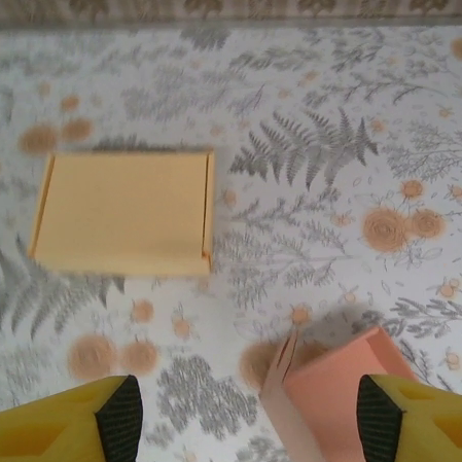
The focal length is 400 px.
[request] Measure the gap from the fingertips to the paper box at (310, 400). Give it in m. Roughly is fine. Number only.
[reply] 0.26
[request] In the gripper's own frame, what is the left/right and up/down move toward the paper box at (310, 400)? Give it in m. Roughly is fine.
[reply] 0.05 right; 0.18 down
